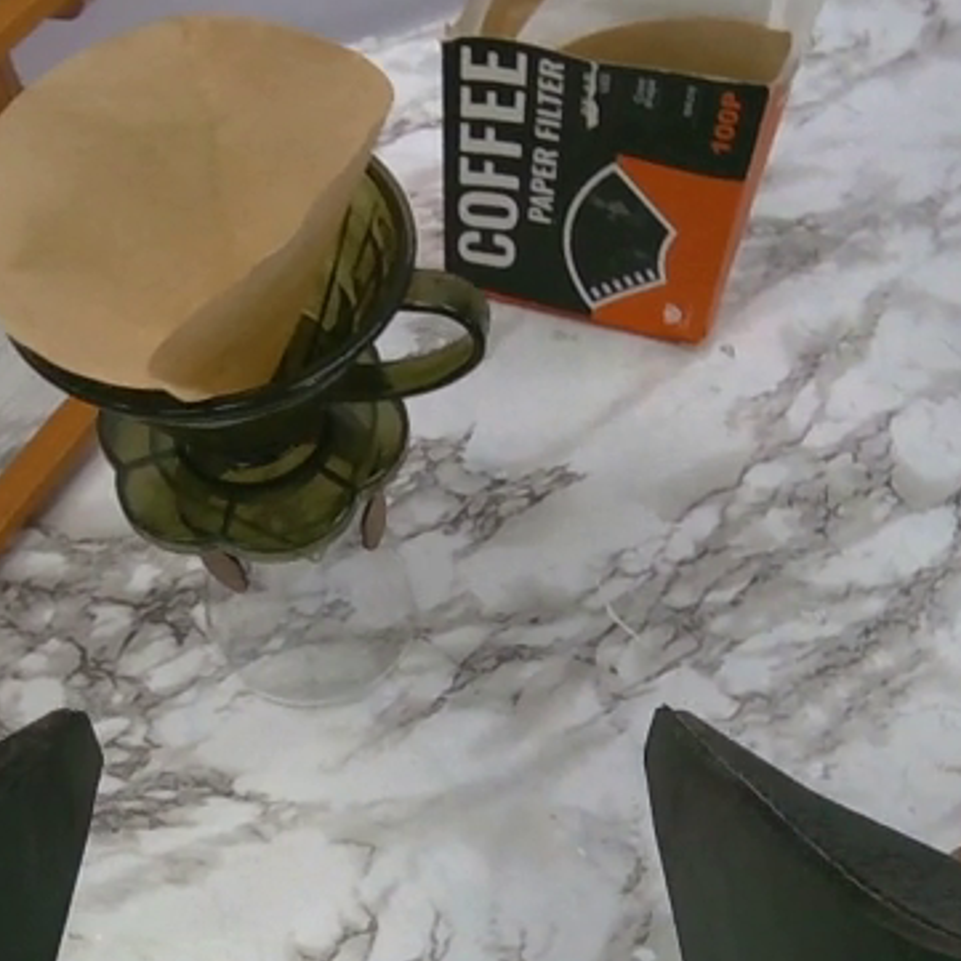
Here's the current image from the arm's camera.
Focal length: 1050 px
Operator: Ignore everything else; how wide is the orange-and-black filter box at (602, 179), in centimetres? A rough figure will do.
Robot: Around 13 centimetres.
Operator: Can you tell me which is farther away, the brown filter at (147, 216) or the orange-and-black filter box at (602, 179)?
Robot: The orange-and-black filter box.
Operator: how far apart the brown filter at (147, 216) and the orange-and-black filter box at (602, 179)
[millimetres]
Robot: Around 264 millimetres.
